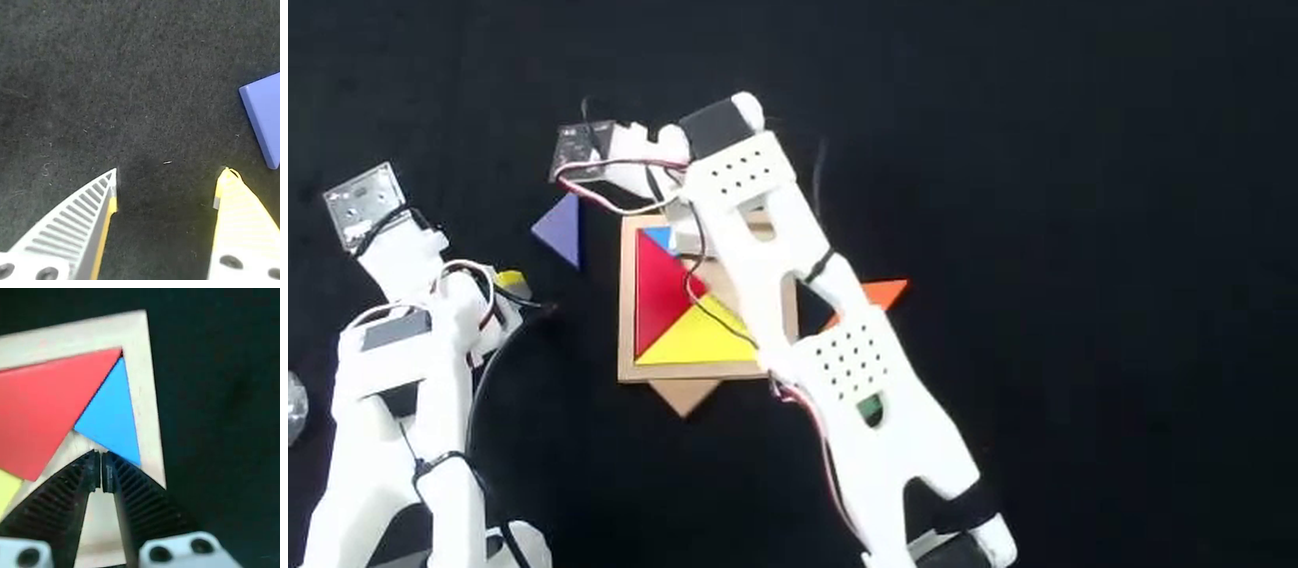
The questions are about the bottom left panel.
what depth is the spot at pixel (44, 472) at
5.0 inches
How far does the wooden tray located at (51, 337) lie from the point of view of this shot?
4.0 inches
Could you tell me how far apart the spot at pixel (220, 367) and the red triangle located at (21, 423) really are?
3.6 inches
